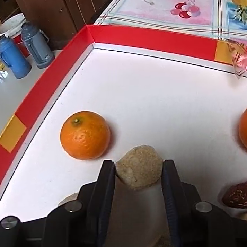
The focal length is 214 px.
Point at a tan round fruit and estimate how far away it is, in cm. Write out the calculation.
Location: (139, 168)
Edges: (124, 183), (158, 153)
Span in the image = √((158 - 124)² + (183 - 153)²) = 45 px
Real span ≈ 2.6 cm
Depth = focal length · real span / span in the image = 214 · 2.6 / 45 = 12.4 cm
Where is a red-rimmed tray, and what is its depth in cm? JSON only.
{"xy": [153, 38], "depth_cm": 18.0}
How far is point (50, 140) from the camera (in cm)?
15.5
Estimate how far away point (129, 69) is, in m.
0.187
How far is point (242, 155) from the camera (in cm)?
12.9
